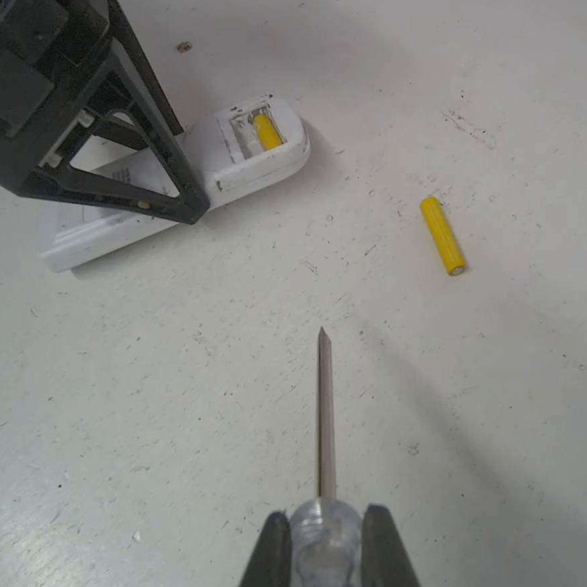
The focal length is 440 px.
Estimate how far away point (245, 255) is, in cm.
24.1
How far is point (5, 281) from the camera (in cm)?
23.6
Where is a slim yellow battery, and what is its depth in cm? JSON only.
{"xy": [452, 258], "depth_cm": 23.2}
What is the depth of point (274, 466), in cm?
19.2
